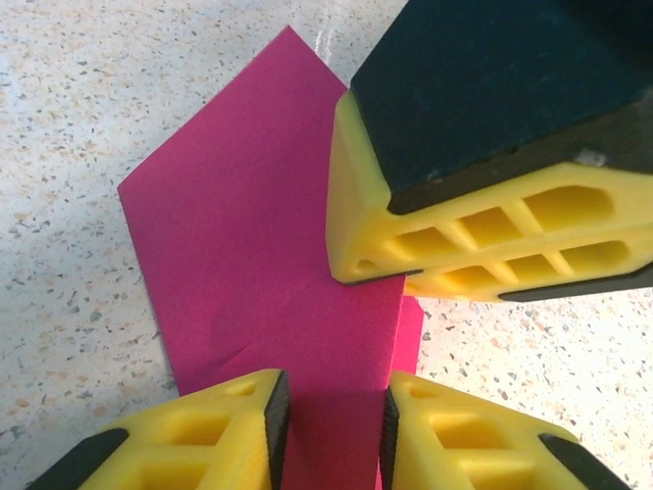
Prompt: What's the lateral misalignment of the pink paper at [225, 203] relative to the jaws? Use a full sentence.
Response: Measured left/right from the fingertips, the pink paper at [225, 203] sits 1.4 in to the left.

Prompt: How much reach is still needed along the approach axis to get level with the pink paper at [225, 203]? Use a full sentence.
Response: For the fingertips to be even with the pink paper at [225, 203], the arm must advance 2.3 in.

Prompt: vertical offset, wrist-cam image, gripper line to the pink paper at [225, 203]
Use a full sentence.
Response: The gripper's vertical error to the pink paper at [225, 203], expressed in its own frame, is 0.9 in up.

